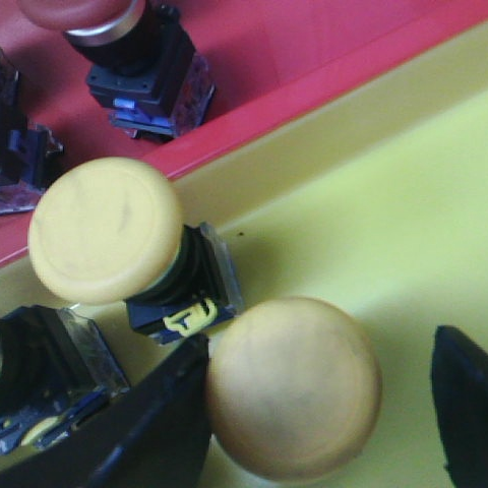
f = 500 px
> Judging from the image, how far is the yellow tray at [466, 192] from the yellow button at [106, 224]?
5.3 inches
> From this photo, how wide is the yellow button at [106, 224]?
1.5 inches
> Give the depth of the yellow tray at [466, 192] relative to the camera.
7.8 inches
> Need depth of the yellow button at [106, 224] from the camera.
4.9 inches
